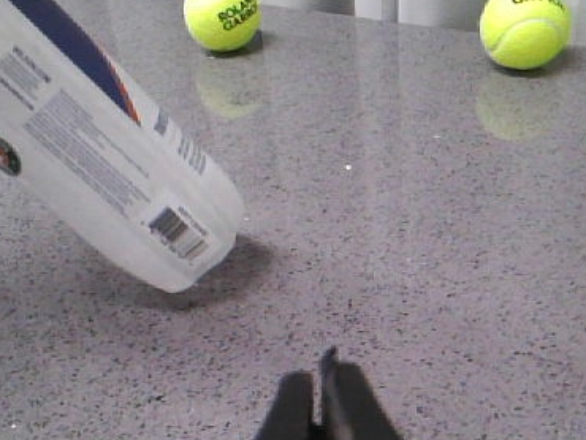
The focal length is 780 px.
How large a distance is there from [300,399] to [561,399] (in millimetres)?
272

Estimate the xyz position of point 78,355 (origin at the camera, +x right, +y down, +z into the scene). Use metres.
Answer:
(-0.106, 0.067, 0.391)

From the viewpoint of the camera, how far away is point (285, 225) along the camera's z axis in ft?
1.547

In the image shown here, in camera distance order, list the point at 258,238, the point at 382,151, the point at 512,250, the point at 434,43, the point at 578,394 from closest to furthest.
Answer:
the point at 578,394 < the point at 512,250 < the point at 258,238 < the point at 382,151 < the point at 434,43

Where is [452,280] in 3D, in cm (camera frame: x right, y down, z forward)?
(8.5, 3.3, 41.5)

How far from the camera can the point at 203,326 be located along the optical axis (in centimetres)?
40.0

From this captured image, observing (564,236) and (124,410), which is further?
(564,236)

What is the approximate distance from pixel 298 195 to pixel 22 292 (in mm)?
174

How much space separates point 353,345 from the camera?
0.380 metres

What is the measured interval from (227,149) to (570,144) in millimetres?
238

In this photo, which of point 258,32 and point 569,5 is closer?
point 569,5

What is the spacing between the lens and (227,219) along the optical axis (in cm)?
40.3

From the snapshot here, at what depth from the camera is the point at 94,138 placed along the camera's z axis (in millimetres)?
354

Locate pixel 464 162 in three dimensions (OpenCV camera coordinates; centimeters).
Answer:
(11.4, -3.9, 51.7)

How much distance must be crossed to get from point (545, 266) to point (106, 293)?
0.239m

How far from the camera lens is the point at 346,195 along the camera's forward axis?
0.495 m

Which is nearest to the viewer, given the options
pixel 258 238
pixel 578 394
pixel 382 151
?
pixel 578 394

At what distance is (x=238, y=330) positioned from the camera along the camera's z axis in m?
0.397

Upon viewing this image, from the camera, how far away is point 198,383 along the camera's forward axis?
0.368m

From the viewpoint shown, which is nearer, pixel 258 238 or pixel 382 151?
pixel 258 238

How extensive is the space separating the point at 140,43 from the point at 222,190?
0.398 m

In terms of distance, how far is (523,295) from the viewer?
40.0 cm

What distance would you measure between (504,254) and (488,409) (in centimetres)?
11.6
